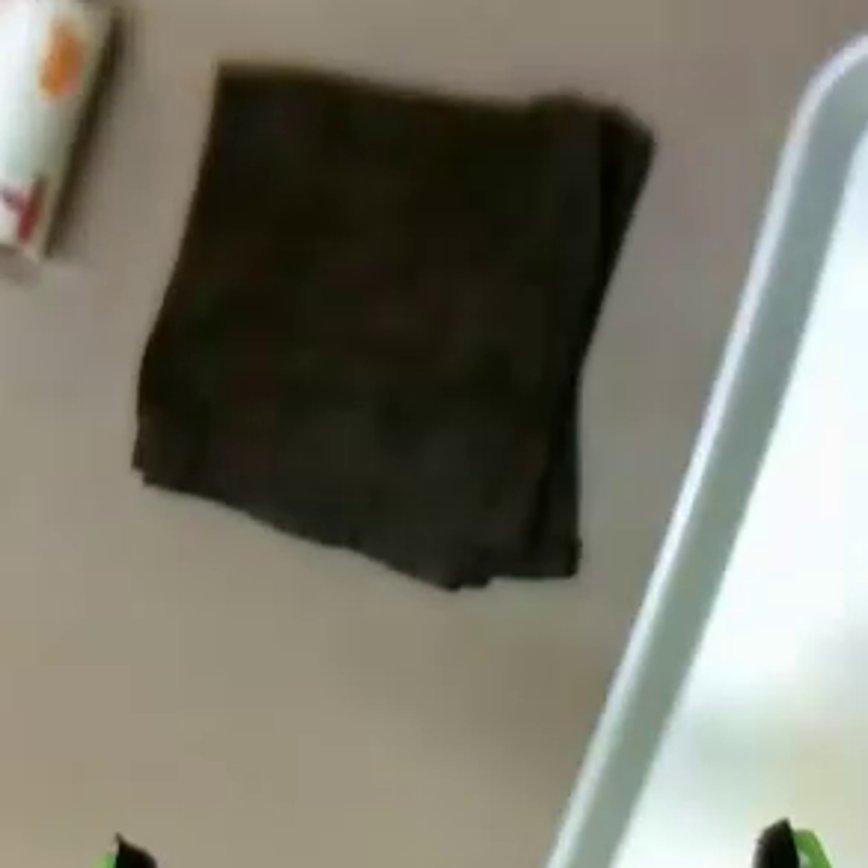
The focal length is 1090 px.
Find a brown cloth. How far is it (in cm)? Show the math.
Pixel: (361, 376)
Edge pixels: (345, 544), (426, 94)
Apparent span = √((426 − 345)² + (544 − 94)²) = 457 px
Actual span ≈ 15.5 cm
Depth = focal length × actual span / apparent span = 1090 × 15.5 / 457 = 37.0 cm
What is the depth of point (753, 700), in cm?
31.7
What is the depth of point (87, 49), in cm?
39.1
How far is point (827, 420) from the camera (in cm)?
30.4
